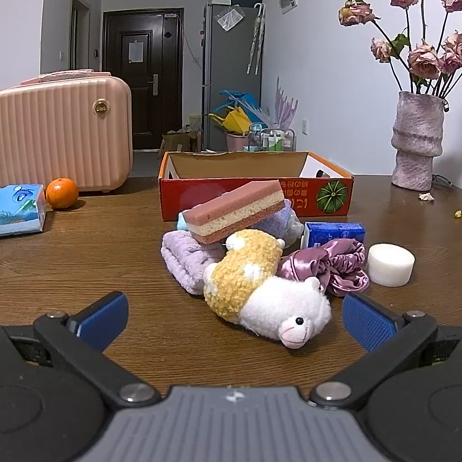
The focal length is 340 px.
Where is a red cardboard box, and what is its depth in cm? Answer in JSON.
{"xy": [319, 187], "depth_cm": 55.2}
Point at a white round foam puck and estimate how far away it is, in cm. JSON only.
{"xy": [389, 267], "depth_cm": 36.3}
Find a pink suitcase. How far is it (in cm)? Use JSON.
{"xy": [64, 122], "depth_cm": 57.7}
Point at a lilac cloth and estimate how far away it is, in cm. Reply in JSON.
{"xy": [334, 263], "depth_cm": 35.4}
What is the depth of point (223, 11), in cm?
277.7
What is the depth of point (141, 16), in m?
4.12
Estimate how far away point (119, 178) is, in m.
0.65
